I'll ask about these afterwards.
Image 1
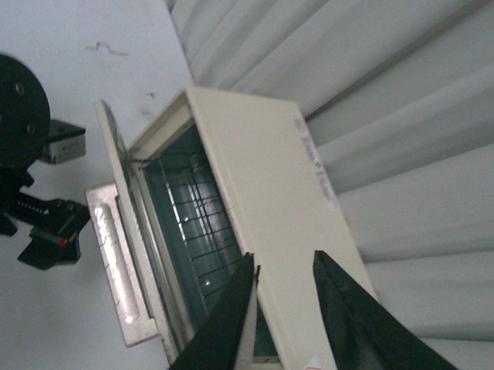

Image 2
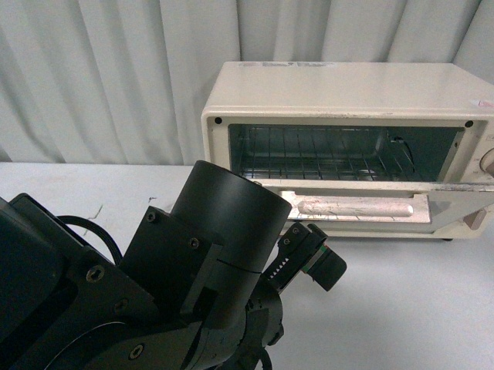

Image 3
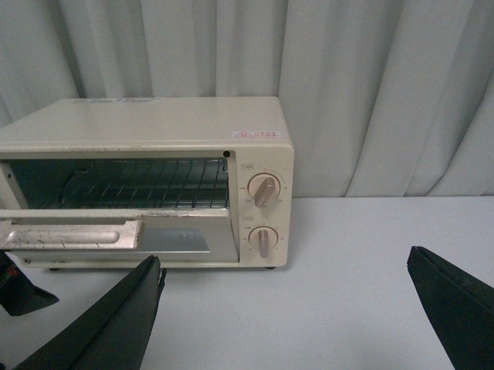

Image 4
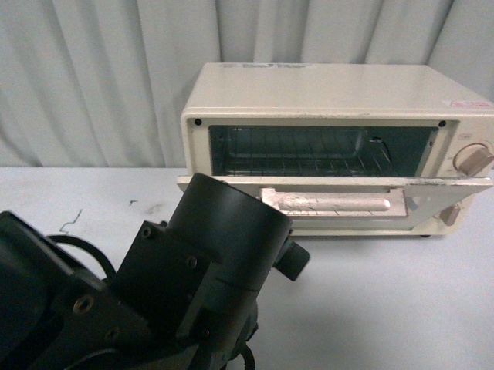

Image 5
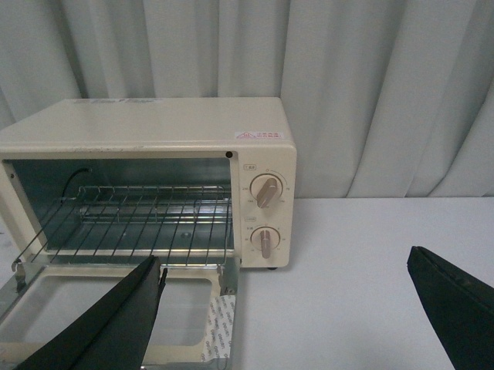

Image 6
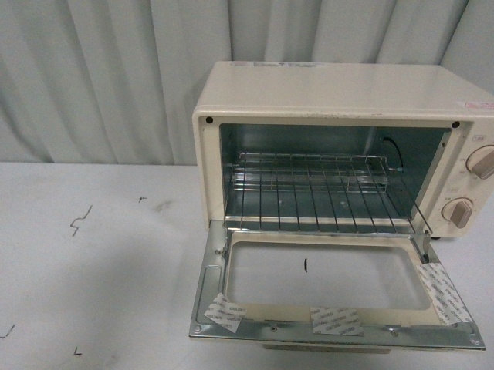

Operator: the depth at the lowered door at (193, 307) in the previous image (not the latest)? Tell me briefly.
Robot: 395 mm.
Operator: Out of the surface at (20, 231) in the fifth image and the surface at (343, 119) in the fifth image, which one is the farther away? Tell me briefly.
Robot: Probably the surface at (343, 119) in the fifth image.
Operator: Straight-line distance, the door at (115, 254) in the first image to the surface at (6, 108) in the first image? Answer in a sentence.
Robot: It comes to 130 mm.
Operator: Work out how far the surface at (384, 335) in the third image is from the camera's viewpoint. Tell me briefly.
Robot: Estimated at 360 mm.
